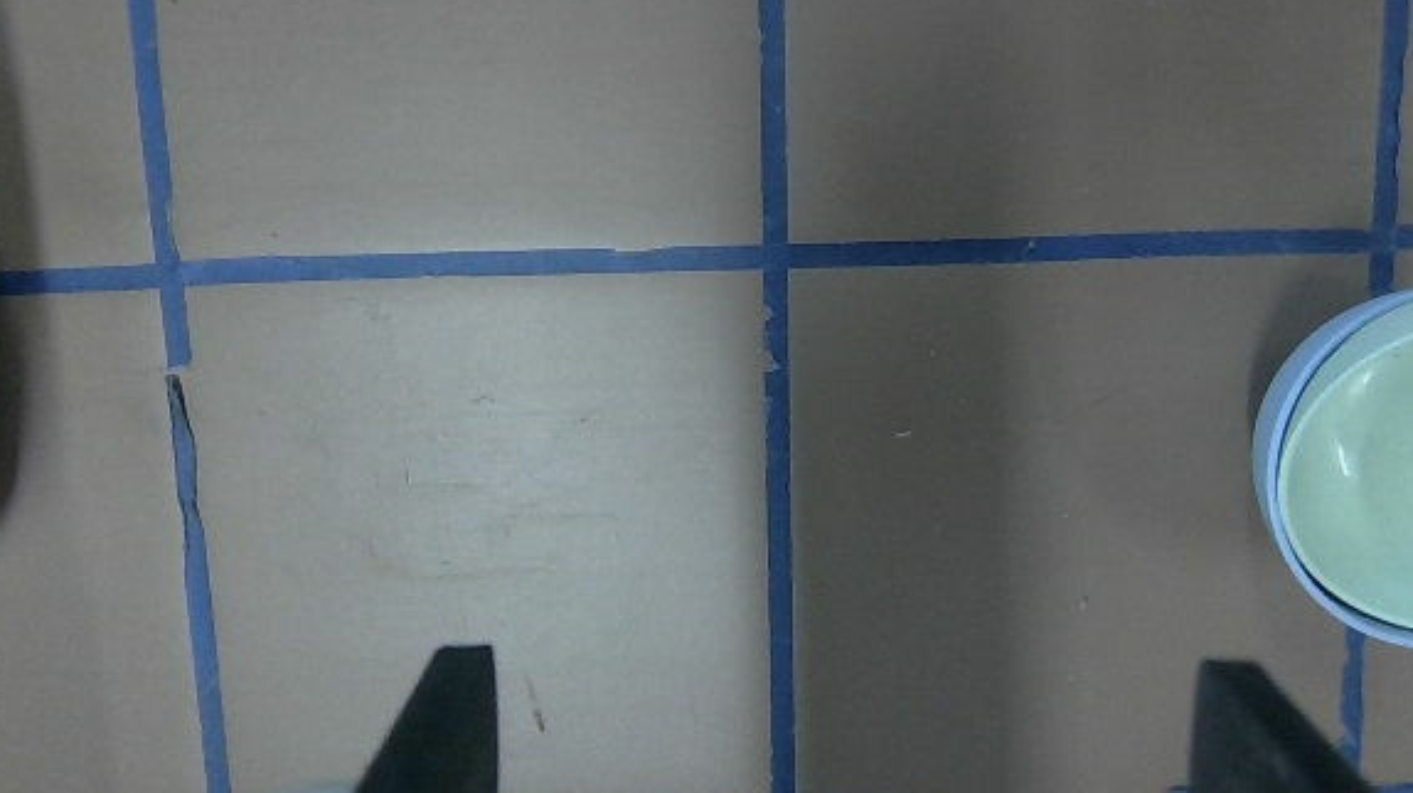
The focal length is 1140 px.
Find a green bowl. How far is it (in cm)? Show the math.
Pixel: (1389, 483)
Edge pixels: (1389, 316), (1389, 621)
Apparent span = 621 − 316 = 305 px
True span ≈ 11.6 cm
Distance from the camera = focal length × true span ÷ apparent span = 1140 × 11.6 ÷ 305 = 43.4 cm
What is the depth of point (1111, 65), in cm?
44.6
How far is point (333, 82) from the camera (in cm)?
44.9
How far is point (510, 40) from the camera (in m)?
0.446
